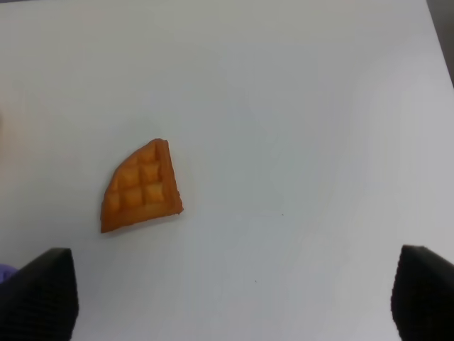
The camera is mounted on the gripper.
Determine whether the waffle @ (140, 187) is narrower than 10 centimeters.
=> Yes
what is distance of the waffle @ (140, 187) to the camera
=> 44.6 centimeters
